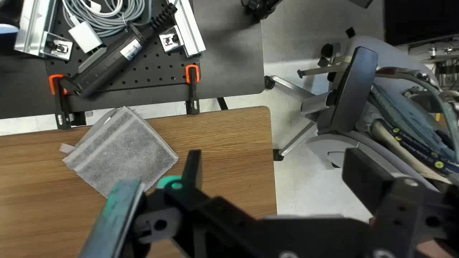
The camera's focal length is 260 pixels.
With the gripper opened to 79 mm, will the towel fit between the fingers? no
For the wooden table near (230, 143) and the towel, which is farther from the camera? wooden table
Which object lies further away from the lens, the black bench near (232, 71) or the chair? chair
